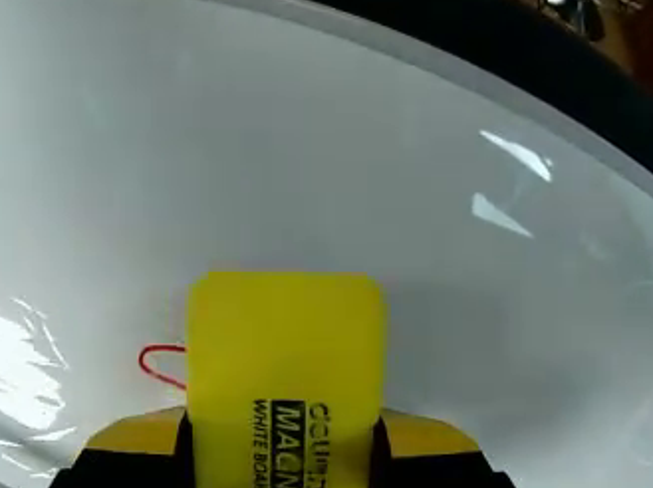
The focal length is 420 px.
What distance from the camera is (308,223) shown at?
149 millimetres

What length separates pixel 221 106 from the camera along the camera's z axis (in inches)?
5.88

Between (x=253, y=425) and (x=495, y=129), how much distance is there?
0.156 metres

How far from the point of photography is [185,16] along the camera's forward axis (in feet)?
0.501

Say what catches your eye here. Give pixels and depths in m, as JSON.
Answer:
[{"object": "eraser", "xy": [288, 415], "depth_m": 0.092}]

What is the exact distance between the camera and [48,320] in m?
0.123

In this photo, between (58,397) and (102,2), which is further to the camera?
(102,2)

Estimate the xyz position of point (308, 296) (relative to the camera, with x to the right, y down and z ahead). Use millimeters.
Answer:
(-4, 12, 98)

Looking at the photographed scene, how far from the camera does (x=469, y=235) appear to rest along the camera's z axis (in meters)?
0.162

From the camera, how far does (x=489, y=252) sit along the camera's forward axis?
163mm

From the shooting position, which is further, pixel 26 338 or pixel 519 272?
pixel 519 272

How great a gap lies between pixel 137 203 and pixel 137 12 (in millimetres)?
89

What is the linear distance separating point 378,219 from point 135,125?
3.85 inches

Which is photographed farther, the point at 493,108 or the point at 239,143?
the point at 493,108

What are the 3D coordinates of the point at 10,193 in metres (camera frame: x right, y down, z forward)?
(-0.120, -0.019, 0.126)

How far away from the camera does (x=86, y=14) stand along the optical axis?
14.4cm

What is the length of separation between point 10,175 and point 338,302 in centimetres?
13.4

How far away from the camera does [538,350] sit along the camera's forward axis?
6.37 inches
